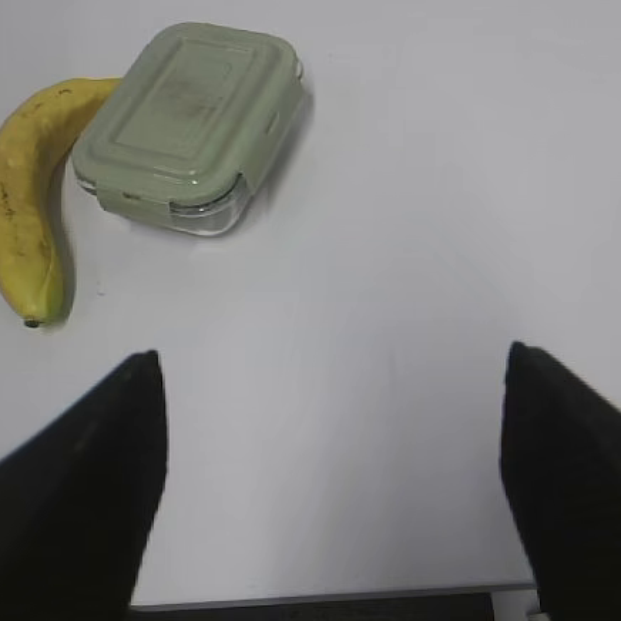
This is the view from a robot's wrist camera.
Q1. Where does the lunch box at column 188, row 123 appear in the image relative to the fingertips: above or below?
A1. above

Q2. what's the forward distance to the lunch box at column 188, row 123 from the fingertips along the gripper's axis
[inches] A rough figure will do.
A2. 12

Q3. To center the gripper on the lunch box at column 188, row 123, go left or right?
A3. left

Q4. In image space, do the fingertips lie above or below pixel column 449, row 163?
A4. below

